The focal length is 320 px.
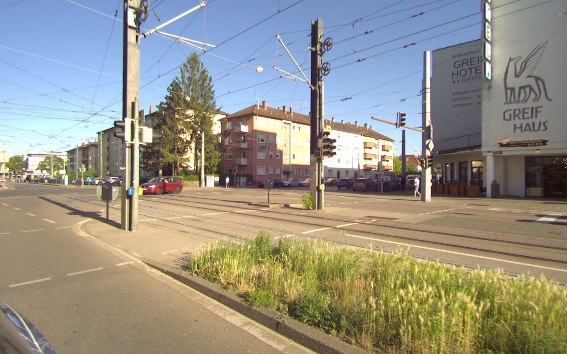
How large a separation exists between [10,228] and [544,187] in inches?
1188

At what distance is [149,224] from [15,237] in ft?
10.6

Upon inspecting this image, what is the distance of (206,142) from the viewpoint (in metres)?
49.4

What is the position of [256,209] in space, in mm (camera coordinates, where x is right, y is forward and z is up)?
(-1272, 15065, -1469)

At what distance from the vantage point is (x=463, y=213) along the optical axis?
14.4m

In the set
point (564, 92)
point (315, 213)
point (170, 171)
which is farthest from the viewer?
point (170, 171)

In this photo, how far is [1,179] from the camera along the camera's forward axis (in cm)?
3892

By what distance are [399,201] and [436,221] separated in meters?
12.6

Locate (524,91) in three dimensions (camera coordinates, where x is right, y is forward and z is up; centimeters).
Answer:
(1621, 2149, 560)

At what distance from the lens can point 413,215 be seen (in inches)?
506

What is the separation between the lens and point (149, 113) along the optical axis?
7777 cm

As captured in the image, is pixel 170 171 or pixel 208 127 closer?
pixel 208 127

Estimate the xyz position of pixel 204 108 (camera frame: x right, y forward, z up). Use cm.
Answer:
(-1192, 4782, 1009)

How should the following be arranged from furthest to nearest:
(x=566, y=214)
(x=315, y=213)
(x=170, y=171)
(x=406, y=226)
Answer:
1. (x=170, y=171)
2. (x=566, y=214)
3. (x=315, y=213)
4. (x=406, y=226)

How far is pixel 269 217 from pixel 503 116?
2003 cm

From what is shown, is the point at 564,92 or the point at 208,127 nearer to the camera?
the point at 564,92

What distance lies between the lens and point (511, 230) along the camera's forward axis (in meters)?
9.10

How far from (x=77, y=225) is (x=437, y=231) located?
10.5 metres

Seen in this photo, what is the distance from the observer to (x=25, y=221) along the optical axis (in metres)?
10.4

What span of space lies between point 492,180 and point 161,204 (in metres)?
22.6

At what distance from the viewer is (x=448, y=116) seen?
3577 centimetres

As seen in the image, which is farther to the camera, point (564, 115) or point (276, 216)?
point (564, 115)

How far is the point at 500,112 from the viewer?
2254cm
